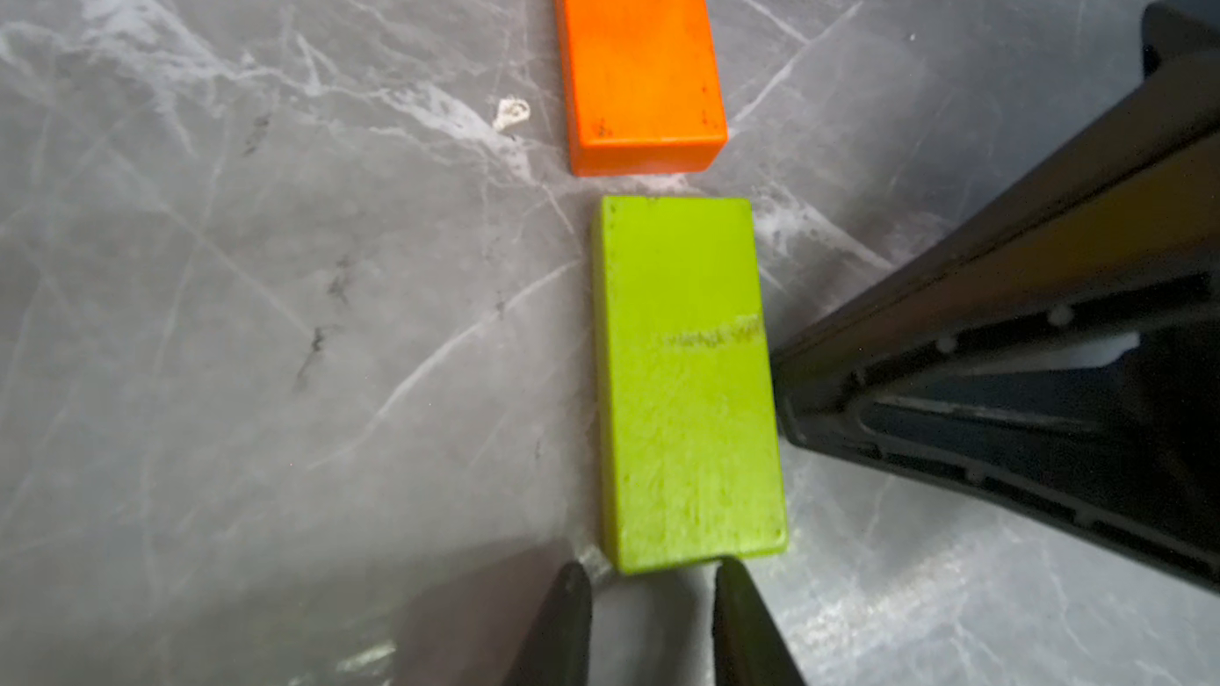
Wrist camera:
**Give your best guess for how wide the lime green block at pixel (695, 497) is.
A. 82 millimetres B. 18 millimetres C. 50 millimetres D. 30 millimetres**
D

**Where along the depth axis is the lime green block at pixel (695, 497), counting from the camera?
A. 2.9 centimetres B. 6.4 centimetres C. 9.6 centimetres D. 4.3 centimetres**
C

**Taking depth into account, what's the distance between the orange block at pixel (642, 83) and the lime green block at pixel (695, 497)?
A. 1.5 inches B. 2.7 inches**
B

